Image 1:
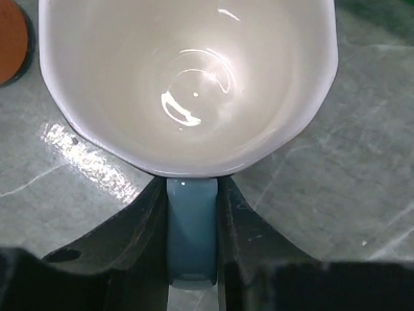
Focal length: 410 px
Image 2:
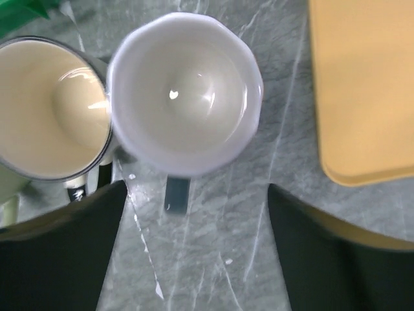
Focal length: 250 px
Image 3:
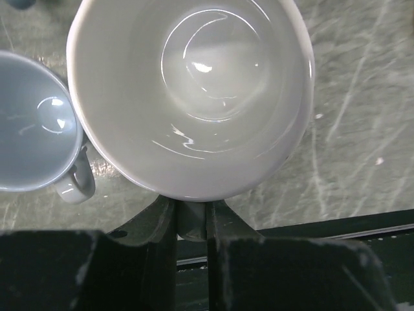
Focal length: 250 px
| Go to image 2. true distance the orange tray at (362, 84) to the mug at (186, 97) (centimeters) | 17.0 |
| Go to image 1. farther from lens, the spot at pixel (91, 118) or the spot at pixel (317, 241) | spot at pixel (317, 241) |
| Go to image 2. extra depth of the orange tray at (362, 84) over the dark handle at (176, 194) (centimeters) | 8.4 |
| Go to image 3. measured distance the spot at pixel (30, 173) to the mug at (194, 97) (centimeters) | 12.4 |
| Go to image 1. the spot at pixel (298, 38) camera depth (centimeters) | 11.0 |
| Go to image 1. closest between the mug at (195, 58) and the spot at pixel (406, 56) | mug at (195, 58) |
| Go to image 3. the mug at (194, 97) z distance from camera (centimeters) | 15.2 |
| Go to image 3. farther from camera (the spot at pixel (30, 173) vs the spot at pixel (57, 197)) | spot at pixel (57, 197) |
